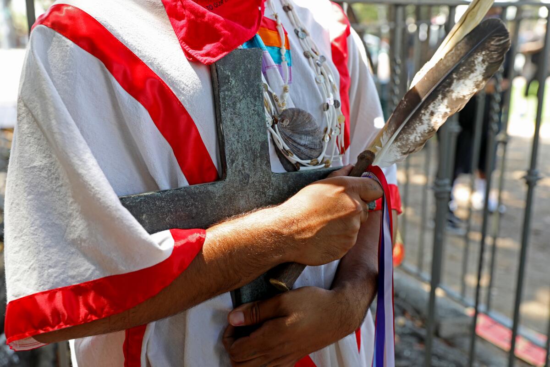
The weathered metal cross at <236, 165> measures 0.306m across.
distance from the weathered metal cross at <236, 165> to the feather fan at <431, 101> is roughly 0.262m
Taking its longest dimension, the feather fan at <431, 101> measures about 0.439m.
The depth of the feather fan at <431, 101> is 0.979m.
